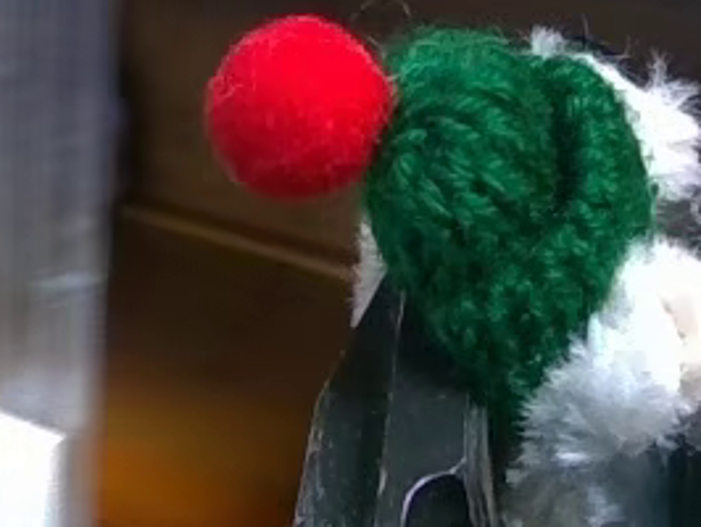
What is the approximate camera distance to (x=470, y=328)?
0.075 m

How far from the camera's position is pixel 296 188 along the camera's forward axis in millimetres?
77

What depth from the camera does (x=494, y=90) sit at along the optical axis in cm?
7.9

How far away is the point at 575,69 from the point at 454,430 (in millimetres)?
30

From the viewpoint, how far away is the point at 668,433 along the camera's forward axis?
0.073 m

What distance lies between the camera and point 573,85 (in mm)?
80

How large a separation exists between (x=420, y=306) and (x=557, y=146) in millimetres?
16

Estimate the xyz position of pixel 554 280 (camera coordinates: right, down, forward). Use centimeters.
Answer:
(1.5, 0.1, 7.4)

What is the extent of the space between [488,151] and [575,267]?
0.011m

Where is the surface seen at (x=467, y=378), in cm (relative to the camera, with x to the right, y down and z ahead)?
(0.9, 0.8, 7.6)

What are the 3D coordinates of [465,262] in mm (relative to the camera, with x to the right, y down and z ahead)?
(8, 0, 75)

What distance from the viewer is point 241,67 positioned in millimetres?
75

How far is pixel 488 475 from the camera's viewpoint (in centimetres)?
7.6

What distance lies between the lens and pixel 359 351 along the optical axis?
0.263 ft

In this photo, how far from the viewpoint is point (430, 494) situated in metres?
0.073

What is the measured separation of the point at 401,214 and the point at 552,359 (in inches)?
0.60

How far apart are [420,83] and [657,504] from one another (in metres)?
0.036
